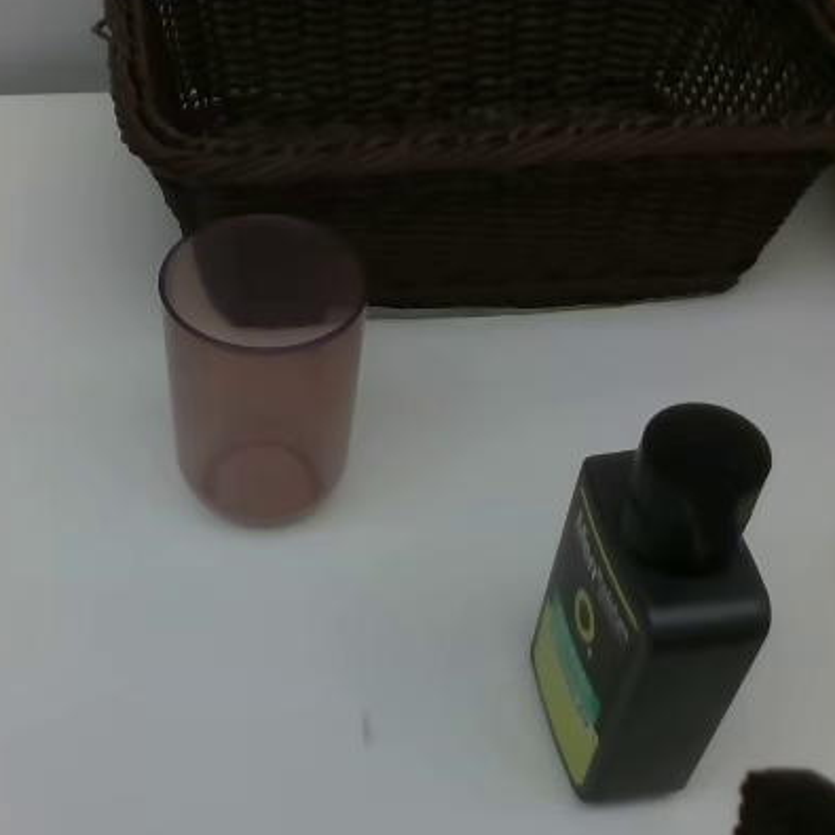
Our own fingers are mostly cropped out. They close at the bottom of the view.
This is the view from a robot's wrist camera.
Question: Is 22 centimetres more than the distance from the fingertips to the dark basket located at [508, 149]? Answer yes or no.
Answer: no

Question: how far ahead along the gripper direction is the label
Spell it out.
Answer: twenty-three centimetres

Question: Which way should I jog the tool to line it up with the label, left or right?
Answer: right

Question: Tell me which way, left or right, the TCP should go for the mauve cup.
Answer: left

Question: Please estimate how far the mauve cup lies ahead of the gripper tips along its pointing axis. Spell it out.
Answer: thirty-three centimetres

